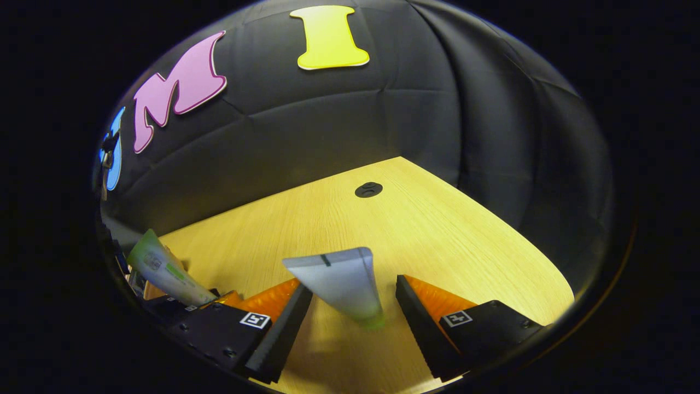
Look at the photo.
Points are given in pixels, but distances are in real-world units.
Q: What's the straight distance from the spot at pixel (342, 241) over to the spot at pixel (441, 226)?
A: Roughly 5.4 inches in a straight line.
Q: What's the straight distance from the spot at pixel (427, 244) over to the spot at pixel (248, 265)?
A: Roughly 10.4 inches in a straight line.
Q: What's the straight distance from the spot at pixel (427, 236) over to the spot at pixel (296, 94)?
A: Roughly 15.2 inches in a straight line.
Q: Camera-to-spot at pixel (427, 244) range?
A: It's 7.6 inches away.
